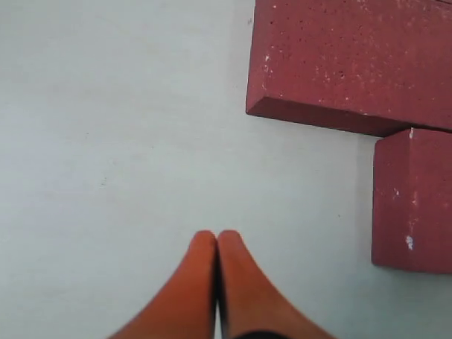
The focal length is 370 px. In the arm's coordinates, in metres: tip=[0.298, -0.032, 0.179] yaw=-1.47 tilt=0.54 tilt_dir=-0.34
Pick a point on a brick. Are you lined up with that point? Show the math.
Brick: at (412, 159)
Spot straight below the gripper: (157, 228)
Offset right in the picture ≈ 0.202 m
Offset up in the picture ≈ 0.058 m
Picture right, in the arm's axes = (cos(yaw), sin(yaw)) = (cos(-1.47), sin(-1.47)) = (0.101, -0.995)
Picture up, in the arm's axes = (-sin(yaw), cos(yaw)) = (0.995, 0.101)
Move = offset right × picture right + offset up × picture up = 0.202 × (0.101, -0.995) + 0.058 × (0.995, 0.101) = (0.078, -0.195) m
New position = tip + move = (0.298, -0.032) + (0.078, -0.195) = (0.376, -0.227) m
Length of the move = √(0.078² + (-0.195)²) = 0.210 m
Lined up (within 0.02 m)? 0.210 ≥ 0.02, so no
